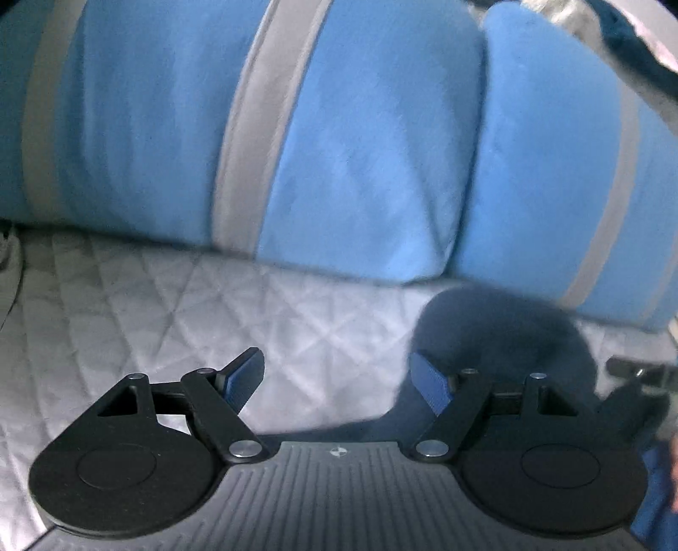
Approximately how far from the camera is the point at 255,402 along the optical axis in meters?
0.181

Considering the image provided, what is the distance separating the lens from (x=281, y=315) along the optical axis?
234 mm

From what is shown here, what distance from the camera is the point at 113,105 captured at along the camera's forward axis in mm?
162

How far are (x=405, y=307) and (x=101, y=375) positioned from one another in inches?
9.40

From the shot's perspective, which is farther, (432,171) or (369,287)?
(369,287)

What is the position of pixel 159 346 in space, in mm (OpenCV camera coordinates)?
(-121, 41, 189)

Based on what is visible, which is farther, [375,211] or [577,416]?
[375,211]

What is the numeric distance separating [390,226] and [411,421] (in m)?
0.144

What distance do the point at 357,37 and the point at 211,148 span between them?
0.440ft

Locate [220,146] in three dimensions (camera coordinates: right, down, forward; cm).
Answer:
(-8.2, -9.8, 19.7)

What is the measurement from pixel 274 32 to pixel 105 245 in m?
0.229

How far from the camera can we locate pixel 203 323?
212 millimetres

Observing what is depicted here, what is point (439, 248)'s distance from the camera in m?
0.259

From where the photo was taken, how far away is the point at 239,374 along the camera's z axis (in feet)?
0.356

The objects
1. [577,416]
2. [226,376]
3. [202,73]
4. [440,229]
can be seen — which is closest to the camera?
[577,416]

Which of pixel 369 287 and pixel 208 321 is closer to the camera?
pixel 208 321

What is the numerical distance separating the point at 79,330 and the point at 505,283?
396 millimetres

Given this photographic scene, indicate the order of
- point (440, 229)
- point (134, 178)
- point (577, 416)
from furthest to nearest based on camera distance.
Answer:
point (440, 229) > point (134, 178) > point (577, 416)

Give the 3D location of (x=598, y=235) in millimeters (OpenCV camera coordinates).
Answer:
(293, -57, 263)

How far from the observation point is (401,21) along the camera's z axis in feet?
0.583

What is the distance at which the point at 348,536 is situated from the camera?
39 millimetres

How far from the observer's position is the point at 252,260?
10.50 inches

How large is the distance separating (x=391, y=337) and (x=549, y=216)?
0.205 metres
